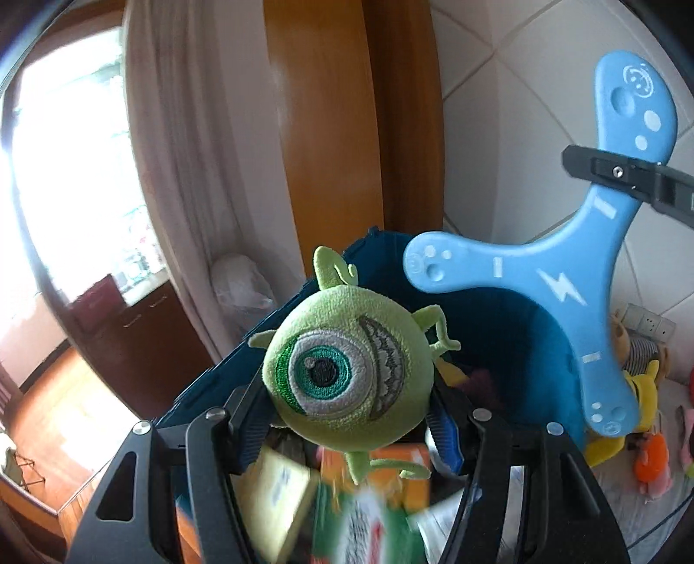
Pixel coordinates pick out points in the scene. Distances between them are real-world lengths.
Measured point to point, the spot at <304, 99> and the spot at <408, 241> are 0.44 m apart.
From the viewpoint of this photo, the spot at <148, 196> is 0.77 m away.
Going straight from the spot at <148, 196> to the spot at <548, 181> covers 1.29 m.
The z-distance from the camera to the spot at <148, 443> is 0.05 m.
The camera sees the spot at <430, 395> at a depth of 0.09 m.
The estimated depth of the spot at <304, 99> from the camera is 0.53 m.
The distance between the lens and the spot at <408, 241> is 0.53 m.
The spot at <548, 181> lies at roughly 0.46 m from the camera.
